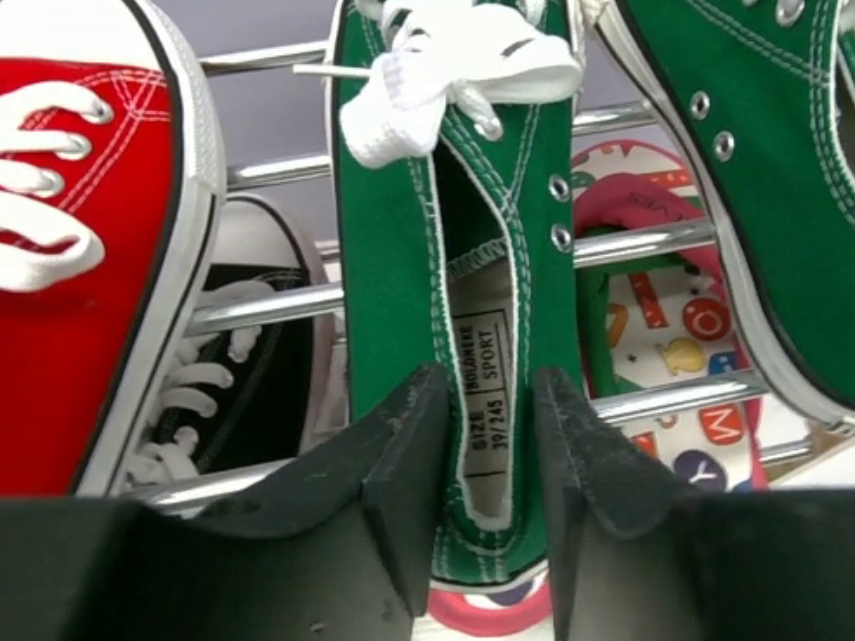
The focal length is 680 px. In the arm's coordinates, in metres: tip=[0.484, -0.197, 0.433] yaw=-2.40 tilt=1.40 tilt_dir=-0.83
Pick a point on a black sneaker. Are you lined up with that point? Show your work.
Black sneaker: pixel (243, 390)
Going straight down, the gripper lands at: (490, 386)
Gap right in the picture ≈ -0.122 m
Gap up in the picture ≈ 0.063 m
Picture right, in the arm's axes = (cos(yaw), sin(yaw)) = (cos(-2.40), sin(-2.40)) = (-0.737, -0.675)
Picture up, in the arm's axes = (-sin(yaw), cos(yaw)) = (0.675, -0.737)
Move = gap right · picture right + gap up · picture up = -0.122 · (-0.737, -0.675) + 0.063 · (0.675, -0.737) = (0.132, 0.036) m
Goal = tip + move = (0.484, -0.197) + (0.132, 0.036) = (0.616, -0.161) m
Length of the move = √(0.132² + 0.036²) = 0.137 m
Lined up (within 0.02 m)? 0.137 ≥ 0.02, so no
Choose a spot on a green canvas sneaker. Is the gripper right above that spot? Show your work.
Green canvas sneaker: pixel (460, 18)
Going straight down, the gripper lands at: (490, 386)
Gap right in the picture ≈ -0.009 m
Gap up in the picture ≈ 0.087 m
Picture right, in the arm's axes = (cos(yaw), sin(yaw)) = (cos(-2.40), sin(-2.40)) = (-0.737, -0.675)
Picture up, in the arm's axes = (-sin(yaw), cos(yaw)) = (0.675, -0.737)
Move = gap right · picture right + gap up · picture up = -0.009 · (-0.737, -0.675) + 0.087 · (0.675, -0.737) = (0.065, -0.058) m
Goal = tip + move = (0.484, -0.197) + (0.065, -0.058) = (0.549, -0.255) m
Length of the move = √(0.065² + (-0.058)²) = 0.087 m
Lined up (within 0.02 m)? 0.087 ≥ 0.02, so no
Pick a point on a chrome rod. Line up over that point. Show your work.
Chrome rod: pixel (281, 307)
Going straight down, the gripper lands at: (490, 386)
Gap right in the picture ≈ -0.071 m
Gap up in the picture ≈ 0.050 m
Picture right, in the arm's axes = (cos(yaw), sin(yaw)) = (cos(-2.40), sin(-2.40)) = (-0.737, -0.675)
Picture up, in the arm's axes = (-sin(yaw), cos(yaw)) = (0.675, -0.737)
Move = gap right · picture right + gap up · picture up = -0.071 · (-0.737, -0.675) + 0.050 · (0.675, -0.737) = (0.086, 0.011) m
Goal = tip + move = (0.484, -0.197) + (0.086, 0.011) = (0.570, -0.186) m
Length of the move = √(0.086² + 0.011²) = 0.087 m
Lined up already (within 0.02 m)? 0.087 ≥ 0.02, so no
